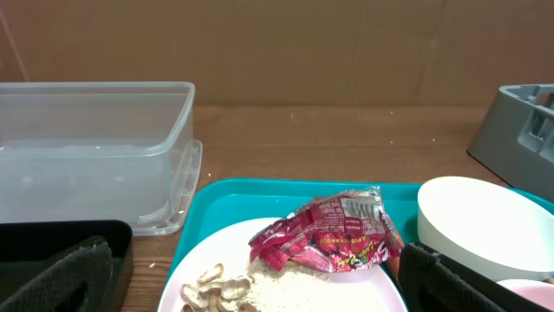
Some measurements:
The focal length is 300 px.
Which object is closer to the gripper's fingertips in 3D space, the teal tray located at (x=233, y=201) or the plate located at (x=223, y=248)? the plate
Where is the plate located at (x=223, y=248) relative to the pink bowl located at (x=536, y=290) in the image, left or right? left
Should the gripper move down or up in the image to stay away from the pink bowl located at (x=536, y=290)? up
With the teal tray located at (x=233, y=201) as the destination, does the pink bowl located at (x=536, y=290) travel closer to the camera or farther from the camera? farther
